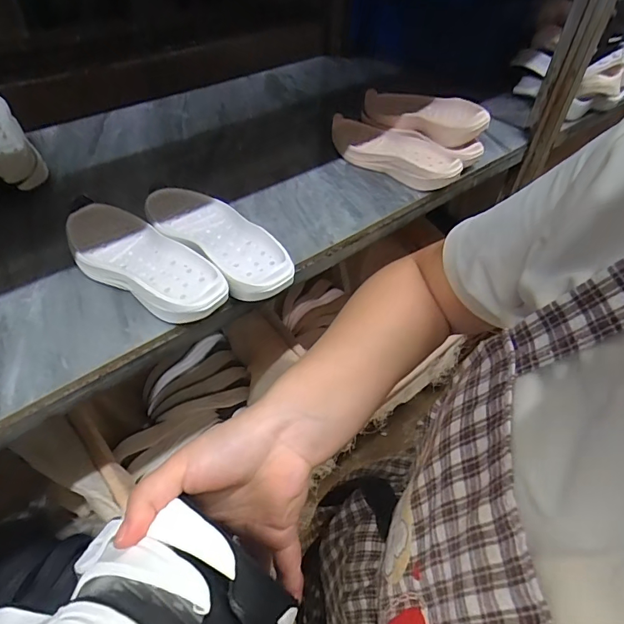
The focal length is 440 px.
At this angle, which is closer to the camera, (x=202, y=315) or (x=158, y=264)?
(x=202, y=315)

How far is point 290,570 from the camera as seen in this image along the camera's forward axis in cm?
28.0

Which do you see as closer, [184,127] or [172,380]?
[184,127]

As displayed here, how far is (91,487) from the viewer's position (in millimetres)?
787

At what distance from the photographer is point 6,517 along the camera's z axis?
1.033 metres

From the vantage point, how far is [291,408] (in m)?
0.274

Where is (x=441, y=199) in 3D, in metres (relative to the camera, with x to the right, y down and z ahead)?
(0.230, -0.200, 0.784)

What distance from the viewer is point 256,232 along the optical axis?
601mm

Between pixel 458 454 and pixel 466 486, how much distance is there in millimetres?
16

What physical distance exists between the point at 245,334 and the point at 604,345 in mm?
1003

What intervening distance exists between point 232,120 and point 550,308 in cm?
89.1

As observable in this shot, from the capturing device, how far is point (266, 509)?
271 millimetres

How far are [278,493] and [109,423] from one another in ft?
3.368

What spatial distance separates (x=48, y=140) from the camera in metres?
0.887

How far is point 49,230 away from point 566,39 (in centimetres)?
95.7

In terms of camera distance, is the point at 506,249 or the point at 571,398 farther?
the point at 506,249

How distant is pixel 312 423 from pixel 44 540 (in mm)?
1112

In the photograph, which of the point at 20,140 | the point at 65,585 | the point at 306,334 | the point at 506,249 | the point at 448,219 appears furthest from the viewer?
the point at 306,334

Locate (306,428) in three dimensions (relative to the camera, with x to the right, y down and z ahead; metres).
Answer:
(-0.004, 0.072, 0.271)

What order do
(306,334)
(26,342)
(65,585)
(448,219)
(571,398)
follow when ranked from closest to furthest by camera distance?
1. (571,398)
2. (26,342)
3. (65,585)
4. (448,219)
5. (306,334)

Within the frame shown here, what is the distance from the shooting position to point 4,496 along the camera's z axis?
1037 millimetres

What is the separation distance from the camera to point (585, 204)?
212 mm

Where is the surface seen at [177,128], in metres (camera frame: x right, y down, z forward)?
(-0.284, -0.387, 0.929)
